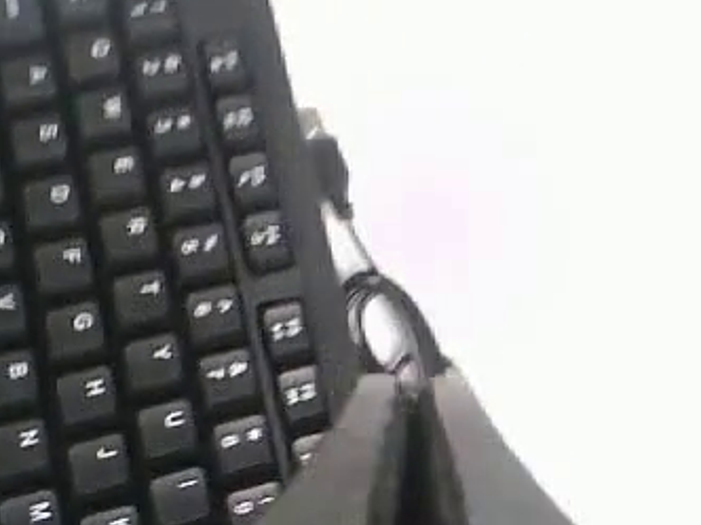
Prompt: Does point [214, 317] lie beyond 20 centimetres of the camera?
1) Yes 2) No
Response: 1)

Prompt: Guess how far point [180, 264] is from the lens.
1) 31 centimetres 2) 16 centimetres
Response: 1)

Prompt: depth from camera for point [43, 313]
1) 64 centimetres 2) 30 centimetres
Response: 2)

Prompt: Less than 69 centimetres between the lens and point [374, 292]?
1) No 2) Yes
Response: 2)

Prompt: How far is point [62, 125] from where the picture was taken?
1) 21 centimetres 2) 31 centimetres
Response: 2)

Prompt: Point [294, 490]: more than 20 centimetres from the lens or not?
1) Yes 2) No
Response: 2)

